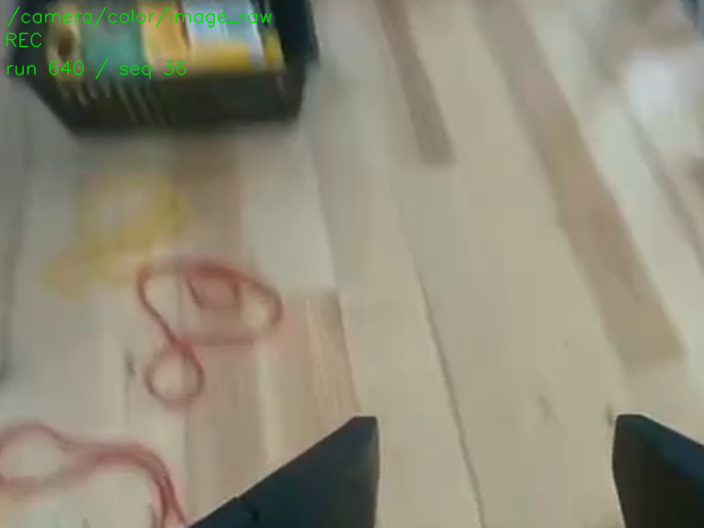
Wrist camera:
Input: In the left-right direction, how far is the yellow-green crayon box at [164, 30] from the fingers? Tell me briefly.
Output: 0.174 m to the left or so.
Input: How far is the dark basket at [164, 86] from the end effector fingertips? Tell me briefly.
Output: It measures 0.325 m.
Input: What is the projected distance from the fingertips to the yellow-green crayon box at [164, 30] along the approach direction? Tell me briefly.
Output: About 0.312 m.
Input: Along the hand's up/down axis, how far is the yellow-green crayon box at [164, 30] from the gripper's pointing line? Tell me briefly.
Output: The yellow-green crayon box at [164, 30] is 0.092 m up.
